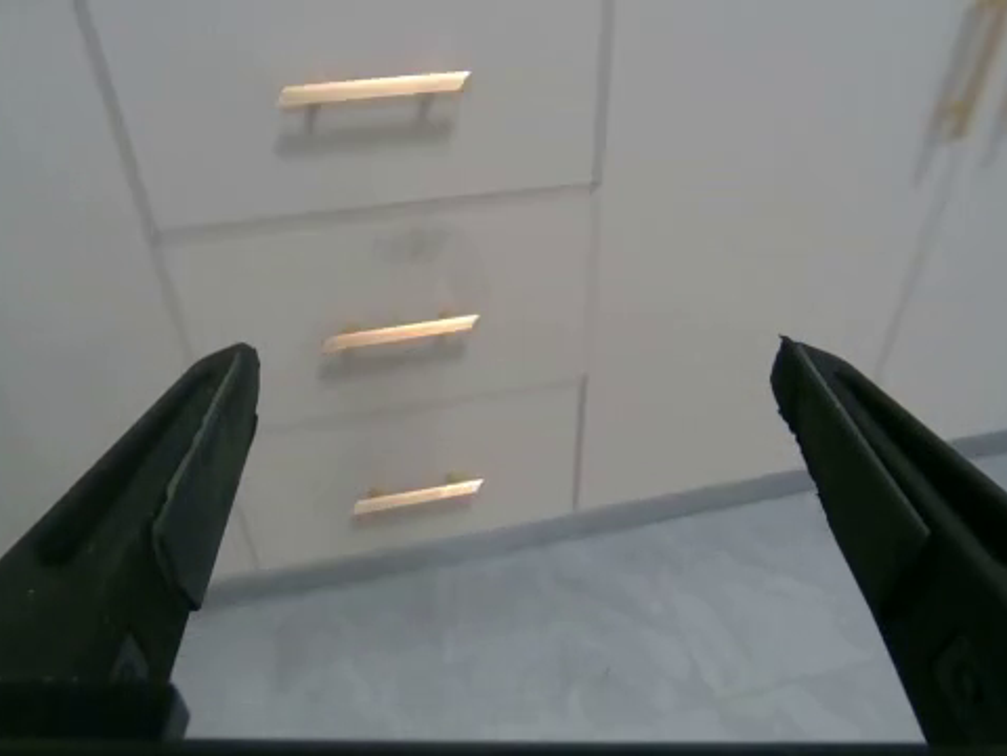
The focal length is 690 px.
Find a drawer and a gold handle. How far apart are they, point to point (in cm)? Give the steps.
Drawer: pixel (242, 158), depth ≈ 60.6 cm
Gold handle: pixel (307, 95), depth ≈ 57.5 cm
Difference across the image ≈ 7.8 cm
Depth difference = 60.6 - 57.5 = 3.1 cm
Distance = sqrt(difference across the image^2 + depth difference^2) = sqrt(7.8^2 + 3.1^2) = 8.4 cm
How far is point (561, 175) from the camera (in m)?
0.693
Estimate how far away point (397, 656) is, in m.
0.854
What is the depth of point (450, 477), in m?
0.900
